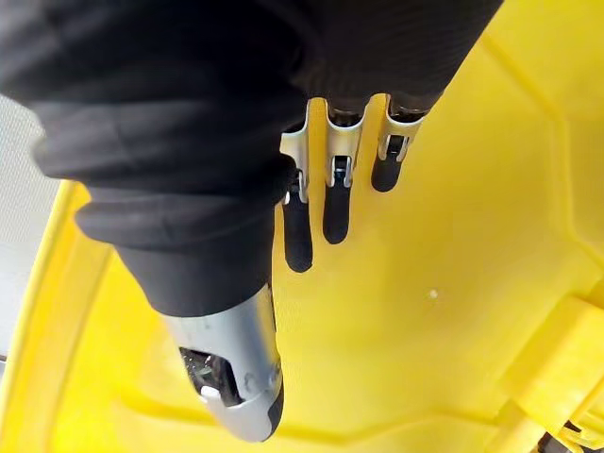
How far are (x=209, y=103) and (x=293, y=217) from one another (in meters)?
0.096

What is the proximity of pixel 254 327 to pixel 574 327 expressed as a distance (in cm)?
25.5

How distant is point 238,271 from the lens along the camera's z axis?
0.181 feet

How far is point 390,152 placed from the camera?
13.2 cm

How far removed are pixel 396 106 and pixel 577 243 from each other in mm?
198

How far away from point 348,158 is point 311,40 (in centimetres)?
8.2

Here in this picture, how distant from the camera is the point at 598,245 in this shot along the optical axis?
19.9 cm

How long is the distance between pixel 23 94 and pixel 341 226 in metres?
0.128

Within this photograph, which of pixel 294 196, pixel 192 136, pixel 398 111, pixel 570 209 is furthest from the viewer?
pixel 570 209

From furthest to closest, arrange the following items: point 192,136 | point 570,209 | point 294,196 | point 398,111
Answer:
point 570,209 → point 294,196 → point 398,111 → point 192,136

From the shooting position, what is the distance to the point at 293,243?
0.144 m

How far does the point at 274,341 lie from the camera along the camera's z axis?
7.0 cm

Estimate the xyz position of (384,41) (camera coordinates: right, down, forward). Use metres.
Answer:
(0.017, -0.038, 0.054)

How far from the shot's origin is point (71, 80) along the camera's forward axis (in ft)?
0.126

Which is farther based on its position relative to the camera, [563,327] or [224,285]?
[563,327]

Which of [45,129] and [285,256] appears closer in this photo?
[45,129]

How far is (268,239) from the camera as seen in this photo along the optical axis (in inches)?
2.38

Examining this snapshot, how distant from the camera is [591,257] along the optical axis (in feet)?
0.680

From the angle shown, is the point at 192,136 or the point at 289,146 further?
the point at 289,146

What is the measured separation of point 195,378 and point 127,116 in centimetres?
5.3

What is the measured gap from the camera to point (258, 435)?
7.6cm

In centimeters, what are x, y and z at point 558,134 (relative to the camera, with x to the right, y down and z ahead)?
(15.8, -6.2, 16.8)

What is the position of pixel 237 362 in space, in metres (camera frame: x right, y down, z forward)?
(-0.013, 0.027, 0.062)
